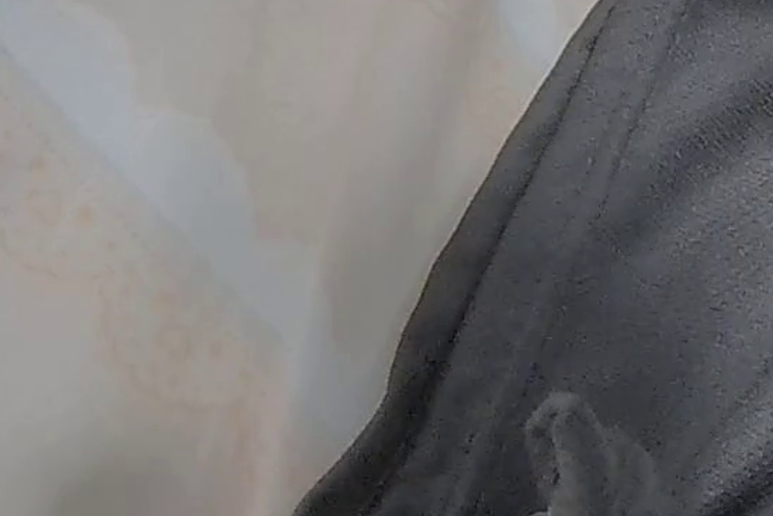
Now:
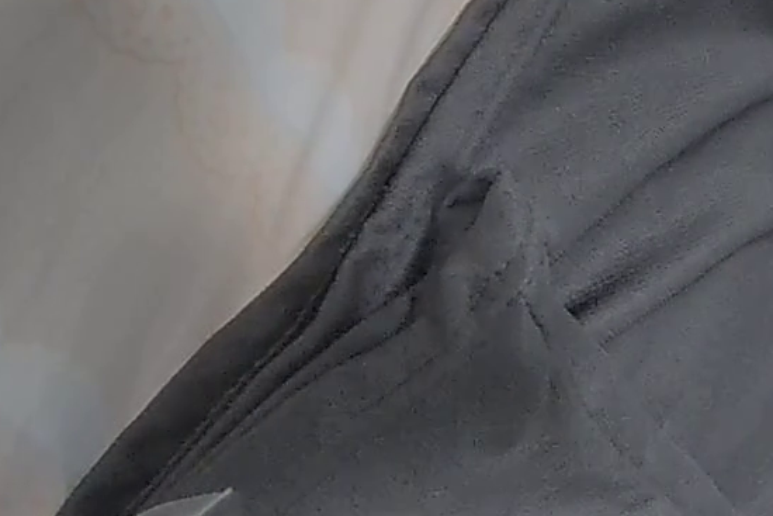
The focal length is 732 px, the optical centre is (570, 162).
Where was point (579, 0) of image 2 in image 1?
[665, 95]
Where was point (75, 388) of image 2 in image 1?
out of view
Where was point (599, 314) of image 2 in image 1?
out of view
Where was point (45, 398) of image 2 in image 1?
out of view
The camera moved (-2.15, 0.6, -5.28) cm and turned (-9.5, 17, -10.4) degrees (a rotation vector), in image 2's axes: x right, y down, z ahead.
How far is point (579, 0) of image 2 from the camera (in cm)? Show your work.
Same point in image 1: (665, 95)
Lens distortion: small
Without the rotation = (665, 95) rotated by (9.5, -17, 10.4) degrees = (469, -32)
Disparity in x = 469 − 579 = -110 px
Pixels from centre = 469 − 570 = -101 px
Depth = (focal length × move right − pixels from centre × move ahead) / disparity = (732 × (-2.15) − (-101) × (-5.28)) / (-110) = (-1573.8 − 533.28) / (-110) = -2107.08 / (-110) = 19.2 cm
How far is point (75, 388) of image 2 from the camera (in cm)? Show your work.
Same point in image 1: out of view, so can't triangulate
Depth by eye ≈ 11.1 cm
